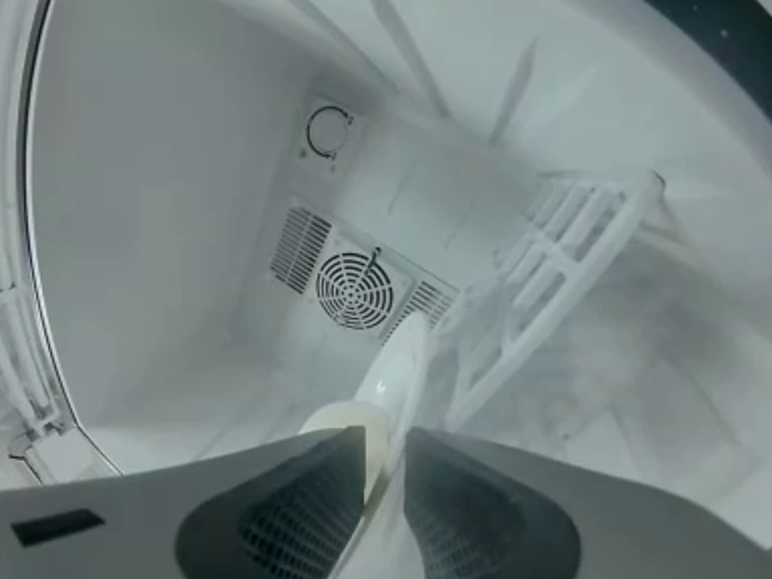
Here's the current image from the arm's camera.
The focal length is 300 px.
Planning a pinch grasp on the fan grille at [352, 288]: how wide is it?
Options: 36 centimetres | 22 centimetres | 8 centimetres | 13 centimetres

8 centimetres

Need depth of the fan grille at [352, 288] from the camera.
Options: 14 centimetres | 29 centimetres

29 centimetres

